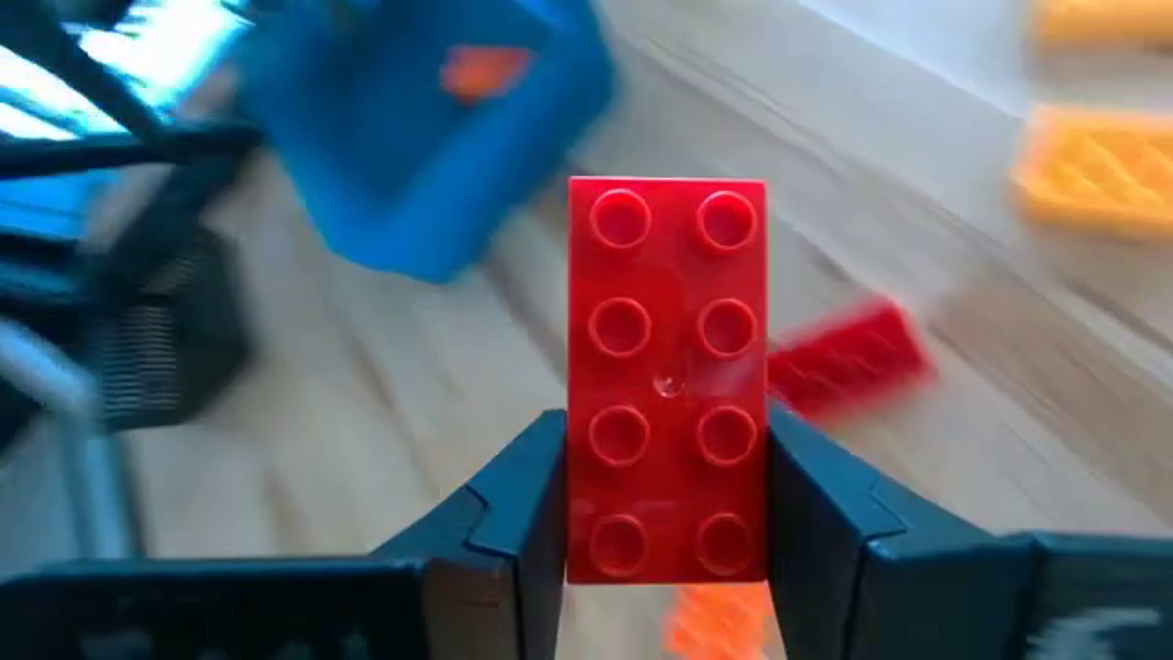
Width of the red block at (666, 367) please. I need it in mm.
Close to 31 mm.
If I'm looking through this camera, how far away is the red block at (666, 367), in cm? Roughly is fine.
Somewhere near 9 cm.
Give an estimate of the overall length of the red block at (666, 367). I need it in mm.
Around 62 mm, longest side.
